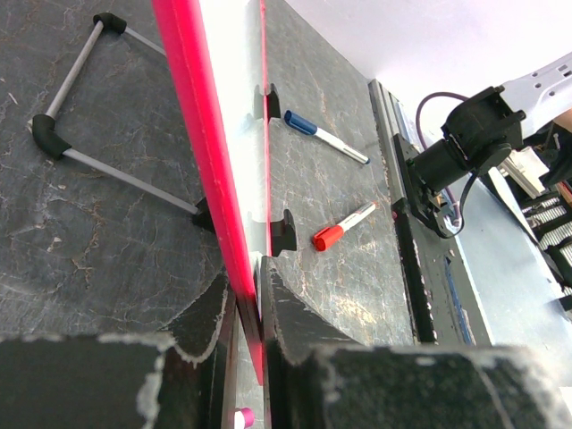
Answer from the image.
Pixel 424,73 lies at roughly 81.1 centimeters from the camera.
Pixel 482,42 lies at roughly 76.6 centimeters from the camera.
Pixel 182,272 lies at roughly 21.5 centimeters from the camera.
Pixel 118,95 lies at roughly 25.6 centimeters from the camera.
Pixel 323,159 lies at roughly 42.4 centimeters from the camera.
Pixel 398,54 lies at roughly 78.2 centimeters from the camera.
